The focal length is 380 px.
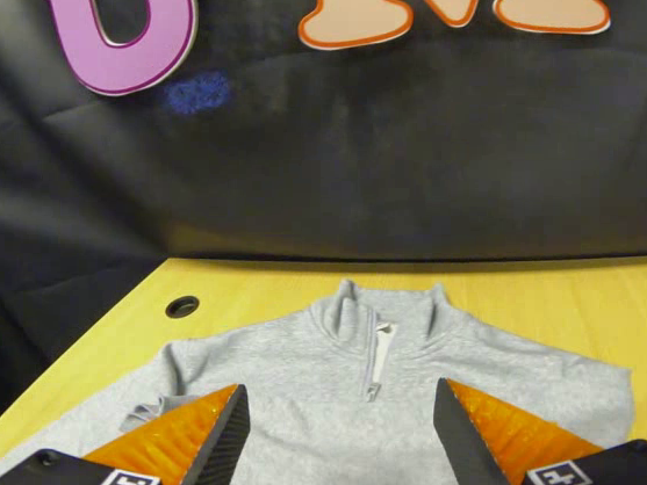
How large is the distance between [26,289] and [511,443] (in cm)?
86.0

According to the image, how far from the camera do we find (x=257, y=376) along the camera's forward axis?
1.192 feet

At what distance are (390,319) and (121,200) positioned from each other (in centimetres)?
45.6

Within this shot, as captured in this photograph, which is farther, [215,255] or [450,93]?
[215,255]

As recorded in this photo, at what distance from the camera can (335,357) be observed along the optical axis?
36.4 centimetres

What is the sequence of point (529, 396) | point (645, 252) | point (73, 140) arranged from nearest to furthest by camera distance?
1. point (529, 396)
2. point (645, 252)
3. point (73, 140)

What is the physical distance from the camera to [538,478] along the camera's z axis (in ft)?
0.204

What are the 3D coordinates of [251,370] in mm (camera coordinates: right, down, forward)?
(-78, 155, 373)

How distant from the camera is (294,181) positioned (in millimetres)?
474

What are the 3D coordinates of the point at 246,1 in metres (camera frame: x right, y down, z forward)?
(-0.091, -0.308, 0.334)

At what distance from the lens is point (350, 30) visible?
337 mm

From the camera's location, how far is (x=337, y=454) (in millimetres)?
240

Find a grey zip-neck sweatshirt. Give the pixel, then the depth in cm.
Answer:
(352,458), 23.4 cm

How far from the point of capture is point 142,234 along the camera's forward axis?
584mm

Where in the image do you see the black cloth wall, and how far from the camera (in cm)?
[352, 166], 44.2 cm

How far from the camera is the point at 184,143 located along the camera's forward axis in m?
0.467

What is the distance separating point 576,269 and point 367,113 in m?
0.362

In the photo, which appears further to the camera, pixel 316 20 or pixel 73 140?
pixel 73 140

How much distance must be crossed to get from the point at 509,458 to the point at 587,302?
39.0 centimetres
